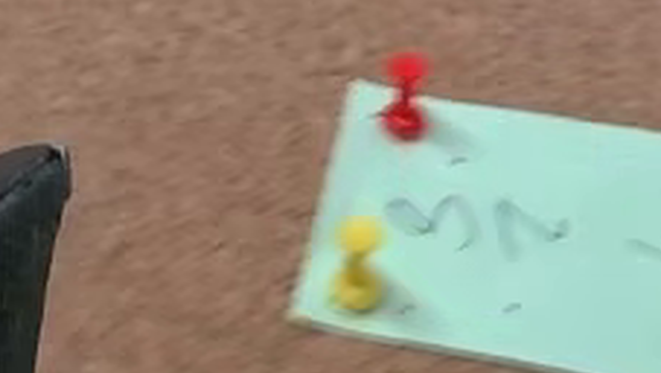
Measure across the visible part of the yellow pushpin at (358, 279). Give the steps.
True size: about 1.4 cm
Edges: (358, 217), (358, 313)
Size in the image = 313 - 217 = 96 px
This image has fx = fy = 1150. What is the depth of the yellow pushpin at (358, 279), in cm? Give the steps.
Depth = focal length * true size / size in the image = 1150 * 1.4 / 96 = 16.8 cm
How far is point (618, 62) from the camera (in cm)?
20.3
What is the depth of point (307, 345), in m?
0.16
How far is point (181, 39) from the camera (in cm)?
20.3
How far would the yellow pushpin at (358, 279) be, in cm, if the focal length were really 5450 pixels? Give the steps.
Depth = focal length * true size / size in the image = 5450 * 1.4 / 96 = 79.5 cm
